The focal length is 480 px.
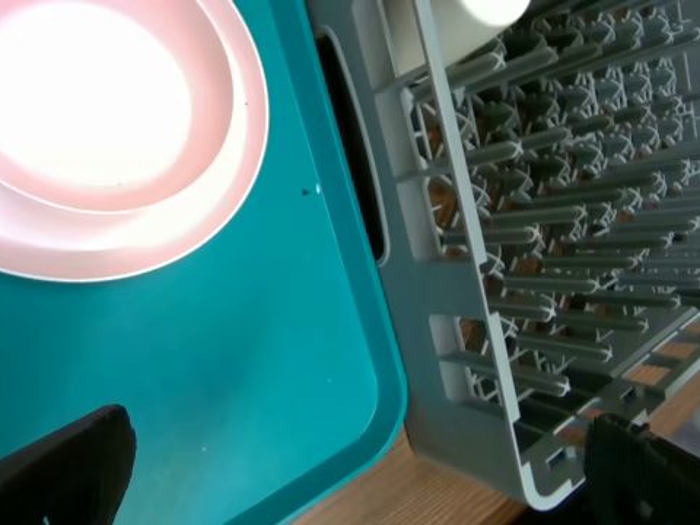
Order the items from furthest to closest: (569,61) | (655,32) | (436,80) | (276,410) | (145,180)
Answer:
(655,32)
(569,61)
(276,410)
(145,180)
(436,80)

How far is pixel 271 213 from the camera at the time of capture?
299 millimetres

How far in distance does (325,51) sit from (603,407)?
33.2cm

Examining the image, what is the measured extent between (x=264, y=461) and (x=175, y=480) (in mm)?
53

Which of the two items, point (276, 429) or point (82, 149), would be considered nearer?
point (82, 149)

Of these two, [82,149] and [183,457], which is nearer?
[82,149]

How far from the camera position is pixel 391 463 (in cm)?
35.2

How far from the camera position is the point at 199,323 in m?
0.276

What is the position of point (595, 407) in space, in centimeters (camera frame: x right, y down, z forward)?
(19.3, 11.4, 36.5)

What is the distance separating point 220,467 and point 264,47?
0.844 ft

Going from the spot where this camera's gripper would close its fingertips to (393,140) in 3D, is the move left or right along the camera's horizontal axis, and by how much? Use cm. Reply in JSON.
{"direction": "right", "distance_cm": 2.4}

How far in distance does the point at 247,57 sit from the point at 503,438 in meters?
0.267

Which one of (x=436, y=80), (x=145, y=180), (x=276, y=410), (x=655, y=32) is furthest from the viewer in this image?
(x=655, y=32)

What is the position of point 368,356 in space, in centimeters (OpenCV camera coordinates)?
(1.3, 6.7, 33.7)

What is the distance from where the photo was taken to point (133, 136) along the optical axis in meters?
0.255

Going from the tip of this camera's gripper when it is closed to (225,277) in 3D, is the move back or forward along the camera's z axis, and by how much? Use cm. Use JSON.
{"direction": "forward", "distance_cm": 18.9}

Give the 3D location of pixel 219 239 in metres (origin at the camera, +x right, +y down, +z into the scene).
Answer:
(-0.077, -0.013, 0.282)

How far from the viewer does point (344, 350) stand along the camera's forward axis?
327 mm

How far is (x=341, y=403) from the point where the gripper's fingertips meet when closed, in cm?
23.9

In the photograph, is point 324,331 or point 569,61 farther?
point 569,61

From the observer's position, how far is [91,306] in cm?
24.8

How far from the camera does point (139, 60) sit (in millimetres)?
255

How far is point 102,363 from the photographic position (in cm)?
25.1

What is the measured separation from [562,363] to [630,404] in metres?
0.068

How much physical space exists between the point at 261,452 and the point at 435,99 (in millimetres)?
231

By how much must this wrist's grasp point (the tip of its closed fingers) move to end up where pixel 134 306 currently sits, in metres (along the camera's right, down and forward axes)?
(-0.118, -0.010, 0.164)

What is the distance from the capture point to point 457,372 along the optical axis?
0.982 feet
